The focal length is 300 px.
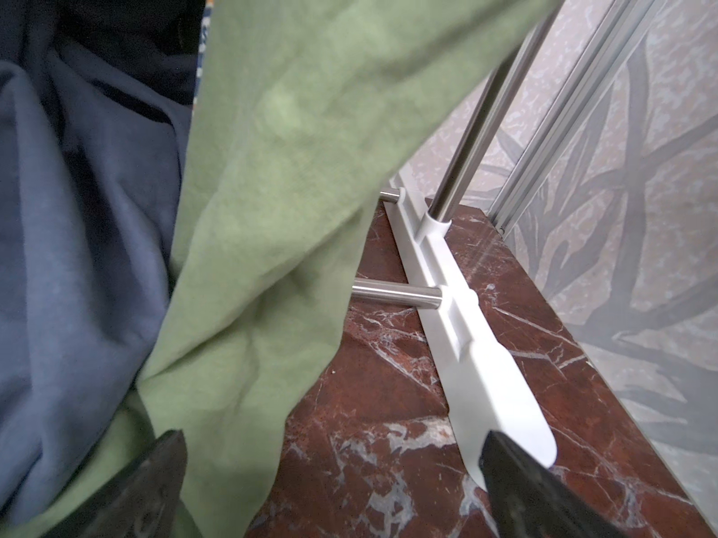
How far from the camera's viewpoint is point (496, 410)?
17.9 cm

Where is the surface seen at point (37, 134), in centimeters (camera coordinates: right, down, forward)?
(-13.3, -5.2, 11.3)

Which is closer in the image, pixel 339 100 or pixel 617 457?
pixel 339 100

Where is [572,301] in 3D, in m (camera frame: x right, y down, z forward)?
(0.271, 0.040, 0.414)

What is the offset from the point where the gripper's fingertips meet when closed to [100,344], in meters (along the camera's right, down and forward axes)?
(-0.089, -0.025, 0.011)

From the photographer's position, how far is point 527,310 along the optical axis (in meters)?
0.336

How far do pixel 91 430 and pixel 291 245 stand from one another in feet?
0.336

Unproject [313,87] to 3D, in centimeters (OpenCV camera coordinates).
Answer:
(-1.0, -3.7, 6.6)

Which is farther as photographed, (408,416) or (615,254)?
(615,254)

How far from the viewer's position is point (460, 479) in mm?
188

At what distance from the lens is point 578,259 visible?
0.414 m

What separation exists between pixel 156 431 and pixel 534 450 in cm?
18.3

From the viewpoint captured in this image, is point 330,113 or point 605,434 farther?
point 605,434

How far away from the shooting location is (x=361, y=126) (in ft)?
0.224

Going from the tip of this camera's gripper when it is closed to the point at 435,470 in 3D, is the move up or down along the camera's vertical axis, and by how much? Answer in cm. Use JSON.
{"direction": "down", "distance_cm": 6.3}

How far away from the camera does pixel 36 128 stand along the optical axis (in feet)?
0.373

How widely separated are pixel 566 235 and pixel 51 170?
1.692 feet

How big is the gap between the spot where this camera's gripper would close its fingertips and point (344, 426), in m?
0.103

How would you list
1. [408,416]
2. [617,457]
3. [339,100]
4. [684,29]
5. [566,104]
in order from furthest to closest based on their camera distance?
[566,104] → [684,29] → [617,457] → [408,416] → [339,100]

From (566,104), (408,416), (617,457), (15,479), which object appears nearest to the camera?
(15,479)

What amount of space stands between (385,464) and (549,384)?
0.550 feet

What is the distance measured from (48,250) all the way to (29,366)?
1.57 inches

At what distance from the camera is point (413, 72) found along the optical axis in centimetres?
6.3

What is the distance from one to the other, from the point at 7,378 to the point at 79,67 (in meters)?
0.146

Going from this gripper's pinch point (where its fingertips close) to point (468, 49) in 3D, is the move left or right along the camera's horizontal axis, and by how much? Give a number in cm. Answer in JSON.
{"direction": "right", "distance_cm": 3.0}

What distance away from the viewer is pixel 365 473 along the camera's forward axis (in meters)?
0.174

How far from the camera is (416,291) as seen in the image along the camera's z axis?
0.256 meters
